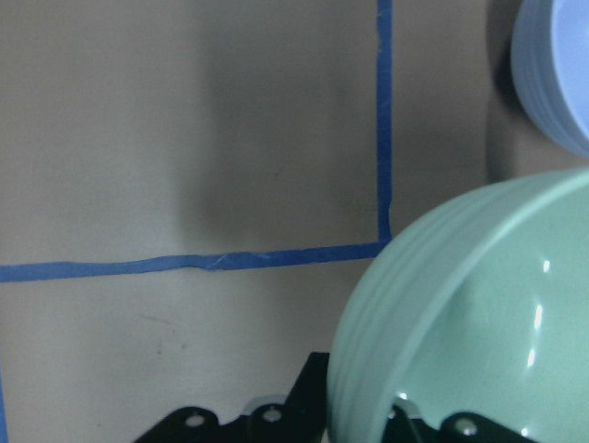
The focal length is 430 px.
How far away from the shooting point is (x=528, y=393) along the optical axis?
0.554 feet

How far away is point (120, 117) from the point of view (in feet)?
0.807

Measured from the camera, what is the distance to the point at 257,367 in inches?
10.76

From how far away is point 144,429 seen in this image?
26.8cm

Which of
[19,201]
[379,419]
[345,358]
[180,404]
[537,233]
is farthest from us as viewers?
[180,404]

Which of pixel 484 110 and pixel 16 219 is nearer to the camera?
pixel 16 219

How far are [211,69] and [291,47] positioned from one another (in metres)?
0.049

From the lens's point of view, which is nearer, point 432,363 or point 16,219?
point 432,363

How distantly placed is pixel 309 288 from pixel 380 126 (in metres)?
0.112

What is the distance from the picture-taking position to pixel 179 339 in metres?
0.264

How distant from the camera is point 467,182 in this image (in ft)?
0.942

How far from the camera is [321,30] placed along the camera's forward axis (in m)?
0.260

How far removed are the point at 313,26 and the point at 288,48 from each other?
2.0 cm

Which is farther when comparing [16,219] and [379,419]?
[16,219]

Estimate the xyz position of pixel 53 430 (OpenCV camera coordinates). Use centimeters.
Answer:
(-14.6, 12.6, 25.8)

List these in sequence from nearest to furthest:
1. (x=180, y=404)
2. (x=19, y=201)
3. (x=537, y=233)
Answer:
(x=537, y=233)
(x=19, y=201)
(x=180, y=404)

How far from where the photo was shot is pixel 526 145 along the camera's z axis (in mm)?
290

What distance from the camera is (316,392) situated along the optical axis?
12.7 cm

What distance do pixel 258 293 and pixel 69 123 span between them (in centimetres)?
14.7

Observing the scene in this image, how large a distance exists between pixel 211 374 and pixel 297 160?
0.144 meters

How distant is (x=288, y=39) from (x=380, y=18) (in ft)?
0.195

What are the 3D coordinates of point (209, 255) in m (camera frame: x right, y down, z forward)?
(-0.052, 0.021, 0.263)

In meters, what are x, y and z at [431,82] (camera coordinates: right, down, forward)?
(0.088, -0.089, 0.275)
